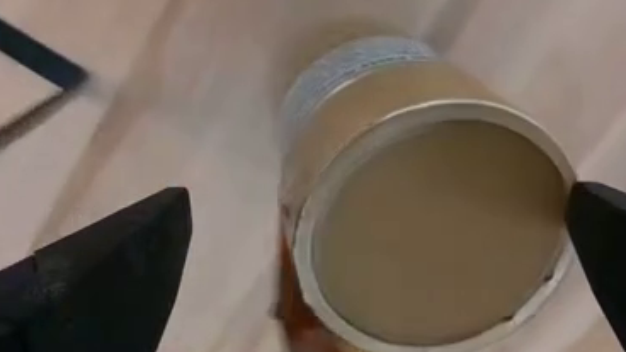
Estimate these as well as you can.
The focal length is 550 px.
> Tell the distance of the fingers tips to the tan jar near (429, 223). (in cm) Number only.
1.2
